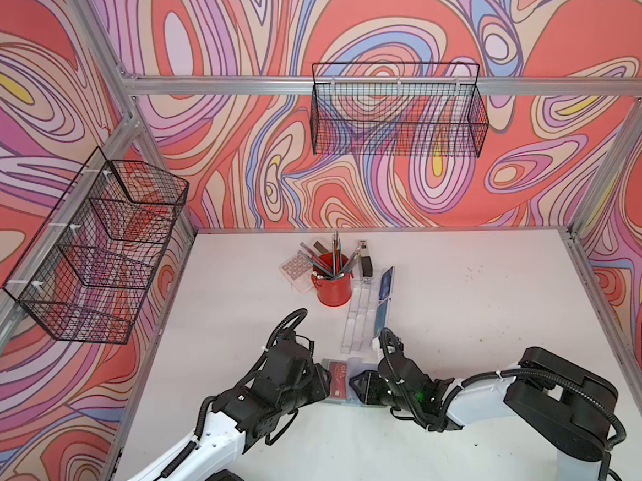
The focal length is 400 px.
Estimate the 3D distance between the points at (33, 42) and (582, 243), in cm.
141.4
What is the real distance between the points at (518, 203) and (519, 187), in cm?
6.3
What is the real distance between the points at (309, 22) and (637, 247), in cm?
93.7
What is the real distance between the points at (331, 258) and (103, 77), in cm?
63.9
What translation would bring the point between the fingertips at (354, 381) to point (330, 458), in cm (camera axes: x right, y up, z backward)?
-4.5, -13.2, 8.8
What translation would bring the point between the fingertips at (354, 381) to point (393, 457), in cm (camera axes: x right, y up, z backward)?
8.4, -13.0, 8.7
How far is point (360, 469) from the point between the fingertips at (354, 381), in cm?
17.9
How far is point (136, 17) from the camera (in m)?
0.830
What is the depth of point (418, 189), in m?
1.190
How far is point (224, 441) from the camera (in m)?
0.529
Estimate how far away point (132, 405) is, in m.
0.929
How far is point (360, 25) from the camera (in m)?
0.860
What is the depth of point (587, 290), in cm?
112.2
